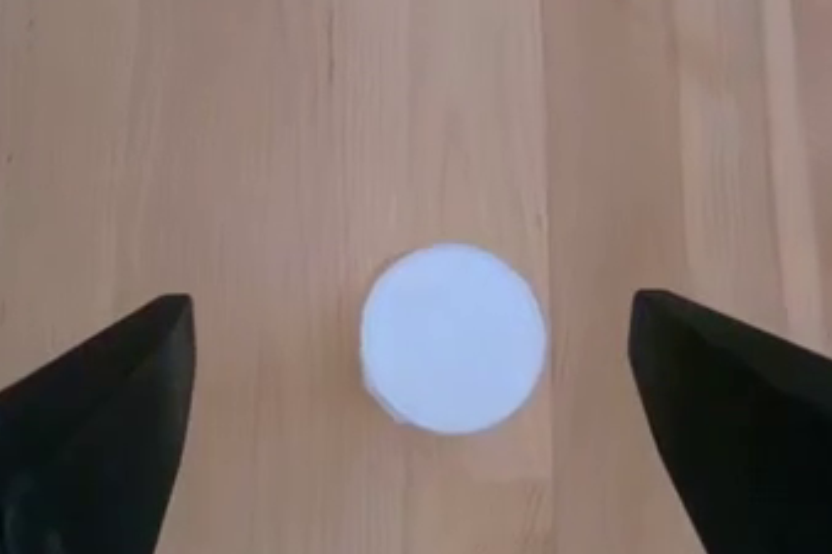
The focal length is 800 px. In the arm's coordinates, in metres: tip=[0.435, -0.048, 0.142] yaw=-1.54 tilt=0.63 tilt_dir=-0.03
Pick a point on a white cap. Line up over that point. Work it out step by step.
White cap: at (449, 323)
Going straight down, the gripper lands at: (378, 367)
Error right in the image ≈ 0.017 m
Error up in the image ≈ 0.010 m
Image right, in the arm's axes = (cos(yaw), sin(yaw)) = (cos(-1.54), sin(-1.54)) = (0.031, -1.000)
Image up, in the arm's axes = (-sin(yaw), cos(yaw)) = (1.000, 0.031)
Move = error right × image right + error up × image up = 0.017 × (0.031, -1.000) + 0.010 × (1.000, 0.031) = (0.011, -0.017) m
Target = tip + move = (0.435, -0.048) + (0.011, -0.017) = (0.446, -0.065) m
Length of the move = √(0.011² + (-0.017)²) = 0.02025 m
Lined up before the move (within 0.02 m)? 0.02025 ≥ 0.02, so no
